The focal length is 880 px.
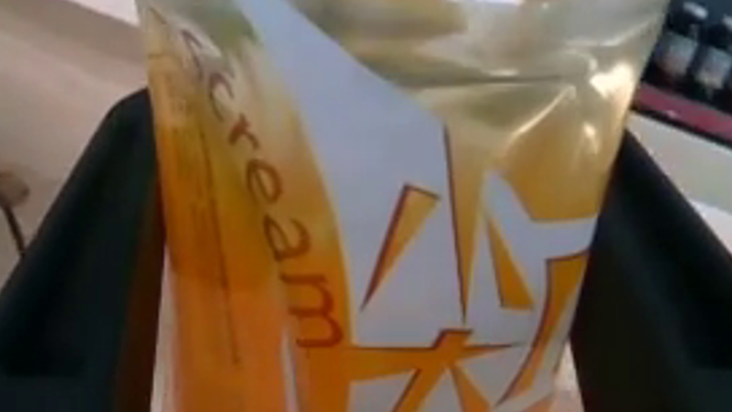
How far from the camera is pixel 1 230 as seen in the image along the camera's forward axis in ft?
1.707

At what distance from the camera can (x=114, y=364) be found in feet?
0.258

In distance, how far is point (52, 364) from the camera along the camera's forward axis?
80mm

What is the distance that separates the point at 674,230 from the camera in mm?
98

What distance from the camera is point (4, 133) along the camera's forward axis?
584 millimetres

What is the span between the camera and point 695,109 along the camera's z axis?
5.760ft

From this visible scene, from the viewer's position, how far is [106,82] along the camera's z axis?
1.839 ft

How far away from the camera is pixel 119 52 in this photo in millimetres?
551
